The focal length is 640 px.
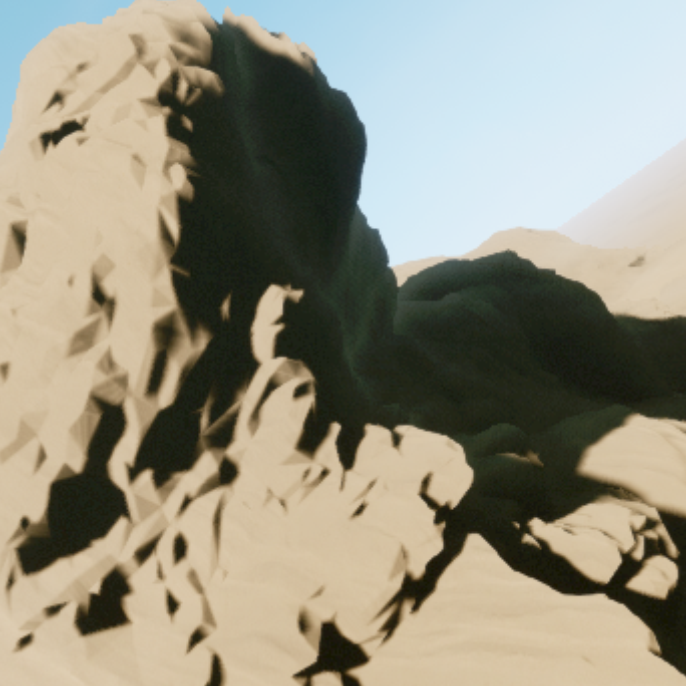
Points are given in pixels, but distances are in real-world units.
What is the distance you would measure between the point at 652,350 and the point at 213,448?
2006 inches

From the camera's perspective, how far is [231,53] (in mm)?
25115

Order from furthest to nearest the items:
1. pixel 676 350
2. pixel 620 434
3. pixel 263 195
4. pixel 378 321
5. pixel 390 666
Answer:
1. pixel 676 350
2. pixel 378 321
3. pixel 620 434
4. pixel 263 195
5. pixel 390 666

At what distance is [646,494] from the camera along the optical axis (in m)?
22.6

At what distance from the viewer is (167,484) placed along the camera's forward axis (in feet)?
62.1

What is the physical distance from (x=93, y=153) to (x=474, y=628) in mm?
16338

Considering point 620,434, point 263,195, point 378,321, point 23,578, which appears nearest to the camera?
point 23,578

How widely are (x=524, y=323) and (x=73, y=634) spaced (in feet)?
115

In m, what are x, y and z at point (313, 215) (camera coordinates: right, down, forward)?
(-0.98, -4.87, 24.61)

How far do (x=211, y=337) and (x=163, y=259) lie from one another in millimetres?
2482

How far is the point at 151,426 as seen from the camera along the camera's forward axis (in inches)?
724

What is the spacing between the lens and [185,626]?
1785cm

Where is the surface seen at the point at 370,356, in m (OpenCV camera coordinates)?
(1.49, 0.61, 32.00)

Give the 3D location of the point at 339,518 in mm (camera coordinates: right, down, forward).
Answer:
(13, 4820, 17997)

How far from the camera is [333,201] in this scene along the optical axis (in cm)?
2440

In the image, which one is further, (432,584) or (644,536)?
(644,536)

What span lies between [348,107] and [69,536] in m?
18.6

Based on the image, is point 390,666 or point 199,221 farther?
point 199,221

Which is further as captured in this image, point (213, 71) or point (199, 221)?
point (213, 71)

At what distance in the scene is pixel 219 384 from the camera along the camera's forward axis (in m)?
18.9

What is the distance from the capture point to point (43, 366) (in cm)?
1815

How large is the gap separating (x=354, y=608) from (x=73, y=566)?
768 centimetres

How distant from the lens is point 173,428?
1900cm
